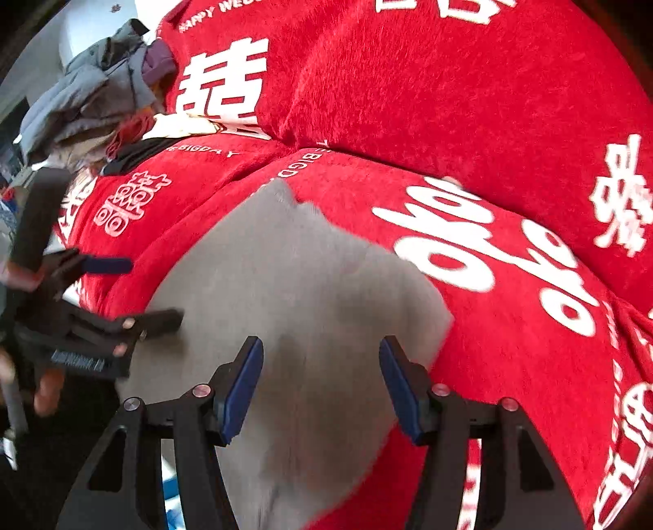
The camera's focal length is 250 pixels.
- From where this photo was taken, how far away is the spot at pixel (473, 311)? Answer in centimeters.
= 21.4
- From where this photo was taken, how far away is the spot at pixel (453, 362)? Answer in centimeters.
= 18.5
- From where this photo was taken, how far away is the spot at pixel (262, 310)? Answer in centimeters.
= 18.2
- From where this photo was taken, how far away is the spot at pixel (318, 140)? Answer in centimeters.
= 44.6
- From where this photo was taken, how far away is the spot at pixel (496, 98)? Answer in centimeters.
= 21.2
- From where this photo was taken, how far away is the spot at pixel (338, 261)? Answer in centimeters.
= 21.1
